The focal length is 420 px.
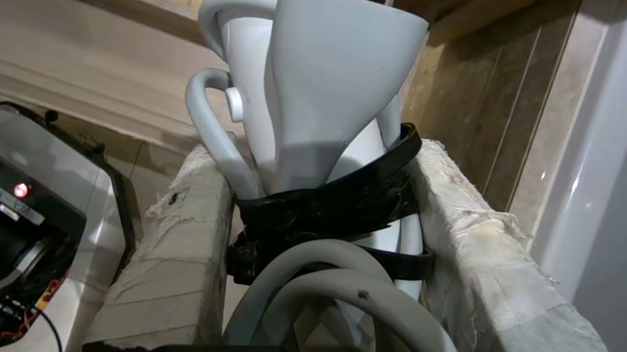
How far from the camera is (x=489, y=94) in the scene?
0.675 m

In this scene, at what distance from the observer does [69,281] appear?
760mm

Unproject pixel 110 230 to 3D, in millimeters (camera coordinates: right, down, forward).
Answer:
(-388, 105, 778)

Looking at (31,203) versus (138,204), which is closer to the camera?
(31,203)

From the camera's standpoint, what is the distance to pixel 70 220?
76.0 centimetres

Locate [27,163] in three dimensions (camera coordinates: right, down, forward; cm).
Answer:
(-52.8, -2.2, 73.7)

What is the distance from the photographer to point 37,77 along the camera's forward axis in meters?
0.719

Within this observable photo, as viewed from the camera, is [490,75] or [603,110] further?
[490,75]

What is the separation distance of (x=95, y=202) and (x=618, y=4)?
2.782 feet

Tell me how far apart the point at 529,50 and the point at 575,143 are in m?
0.161

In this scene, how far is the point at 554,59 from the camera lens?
21.51 inches

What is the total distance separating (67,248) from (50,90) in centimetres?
29.6

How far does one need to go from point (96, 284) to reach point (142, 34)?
479mm

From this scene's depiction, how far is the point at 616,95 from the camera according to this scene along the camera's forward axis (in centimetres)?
52.1

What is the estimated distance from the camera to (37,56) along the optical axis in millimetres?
715

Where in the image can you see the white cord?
(336, 280)

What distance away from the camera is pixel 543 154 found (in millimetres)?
530
